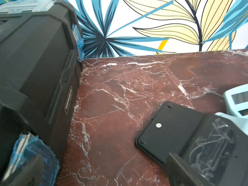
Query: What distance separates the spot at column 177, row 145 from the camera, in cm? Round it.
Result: 23
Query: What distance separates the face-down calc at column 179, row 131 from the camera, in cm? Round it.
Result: 24
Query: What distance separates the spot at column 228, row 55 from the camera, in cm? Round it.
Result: 48
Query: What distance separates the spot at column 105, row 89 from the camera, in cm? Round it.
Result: 34
